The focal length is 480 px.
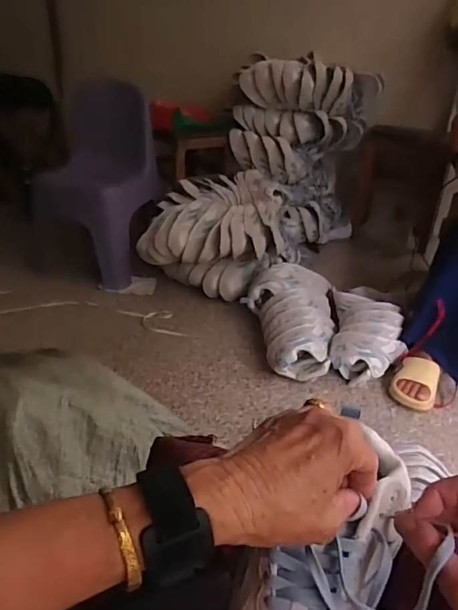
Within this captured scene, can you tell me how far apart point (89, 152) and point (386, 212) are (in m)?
1.185

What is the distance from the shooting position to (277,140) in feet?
5.452

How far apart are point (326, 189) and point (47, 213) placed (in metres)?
1.059

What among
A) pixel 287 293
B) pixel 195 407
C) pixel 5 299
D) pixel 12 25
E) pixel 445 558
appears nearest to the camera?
pixel 445 558

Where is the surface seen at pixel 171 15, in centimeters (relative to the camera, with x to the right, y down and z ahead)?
(-29.6, -150.1, 249.9)

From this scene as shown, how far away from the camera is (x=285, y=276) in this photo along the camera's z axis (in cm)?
139.8

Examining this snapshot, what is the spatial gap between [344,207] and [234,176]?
1.755 feet

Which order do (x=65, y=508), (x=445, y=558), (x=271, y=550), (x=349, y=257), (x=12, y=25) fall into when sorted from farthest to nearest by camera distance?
1. (x=12, y=25)
2. (x=349, y=257)
3. (x=271, y=550)
4. (x=445, y=558)
5. (x=65, y=508)

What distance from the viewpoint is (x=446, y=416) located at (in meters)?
1.116

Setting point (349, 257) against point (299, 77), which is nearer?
point (299, 77)

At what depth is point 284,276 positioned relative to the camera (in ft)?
4.583

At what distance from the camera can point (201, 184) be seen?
1.690 meters

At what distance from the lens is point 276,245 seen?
1466 mm

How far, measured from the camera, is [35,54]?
234.5cm

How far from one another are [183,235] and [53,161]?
1.042 meters

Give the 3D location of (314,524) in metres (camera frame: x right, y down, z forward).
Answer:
(0.049, 0.127, 0.278)

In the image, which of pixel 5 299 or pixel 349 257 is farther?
pixel 349 257

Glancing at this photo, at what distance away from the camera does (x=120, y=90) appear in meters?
1.570

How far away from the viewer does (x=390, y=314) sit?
1180mm

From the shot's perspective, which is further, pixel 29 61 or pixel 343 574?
pixel 29 61

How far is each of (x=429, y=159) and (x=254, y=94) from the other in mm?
816

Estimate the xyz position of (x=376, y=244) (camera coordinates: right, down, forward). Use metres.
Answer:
(0.574, -0.234, 1.869)

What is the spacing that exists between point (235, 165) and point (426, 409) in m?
1.084
